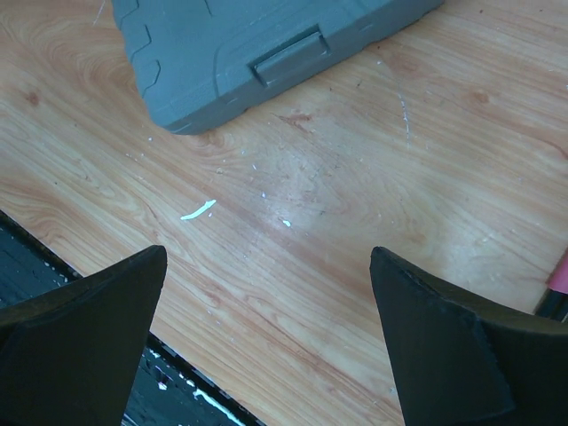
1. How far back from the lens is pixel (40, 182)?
321 millimeters
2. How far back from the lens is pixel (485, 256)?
200 millimeters
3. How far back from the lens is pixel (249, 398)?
253 millimeters
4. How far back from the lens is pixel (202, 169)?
263 millimeters
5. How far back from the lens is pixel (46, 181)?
319 millimeters
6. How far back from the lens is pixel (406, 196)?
214 millimeters
